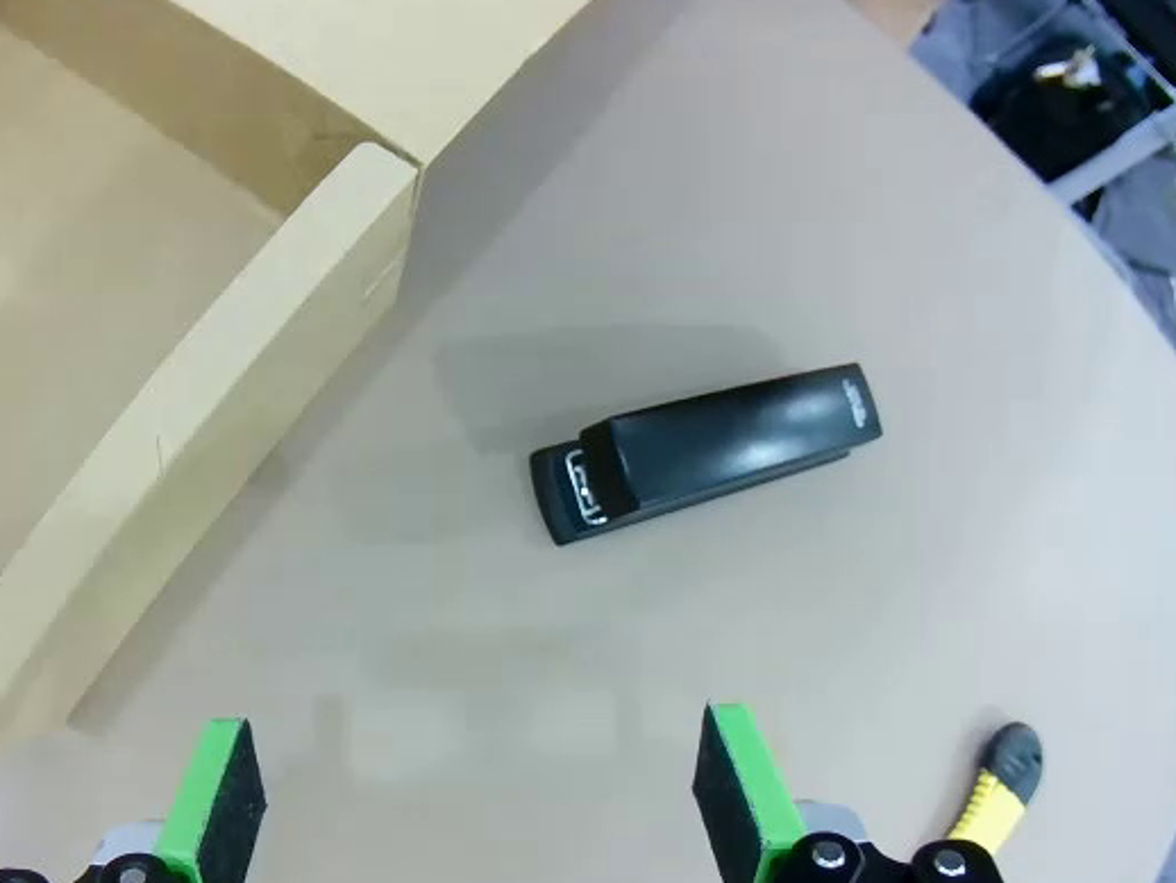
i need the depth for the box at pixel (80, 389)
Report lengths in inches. Roughly 10.0 inches.
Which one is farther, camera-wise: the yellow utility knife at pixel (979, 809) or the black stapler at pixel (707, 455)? The yellow utility knife.
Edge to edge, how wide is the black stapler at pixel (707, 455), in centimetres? It measures about 3.0 centimetres.
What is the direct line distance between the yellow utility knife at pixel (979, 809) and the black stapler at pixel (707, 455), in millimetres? The distance is about 197 millimetres.
